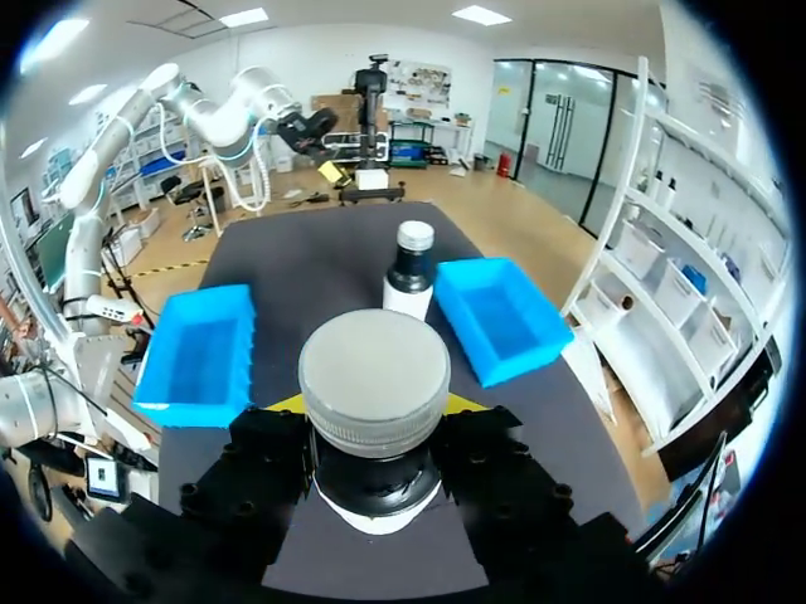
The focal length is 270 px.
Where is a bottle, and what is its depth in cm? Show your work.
Location: (409, 277)
Opposite edges: (394, 263), (432, 274)
Size in the image = √((432 − 394)² + (274 − 263)²) = 40 px
True size ≈ 5.1 cm
Depth = focal length × true size ÷ size in the image = 270 × 5.1 ÷ 40 = 34.4 cm
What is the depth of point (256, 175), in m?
2.660
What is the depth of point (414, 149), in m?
3.847
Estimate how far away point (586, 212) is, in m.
2.677
